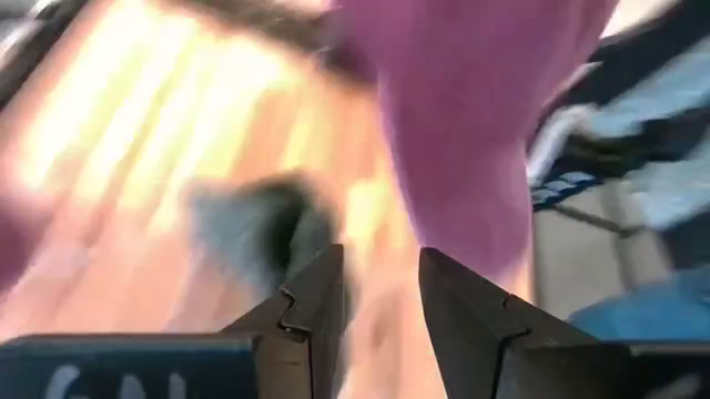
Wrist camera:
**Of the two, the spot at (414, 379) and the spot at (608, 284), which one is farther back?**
the spot at (608, 284)

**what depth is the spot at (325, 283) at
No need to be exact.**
3 inches

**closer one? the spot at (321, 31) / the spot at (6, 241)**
the spot at (6, 241)

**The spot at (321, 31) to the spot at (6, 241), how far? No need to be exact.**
20 inches

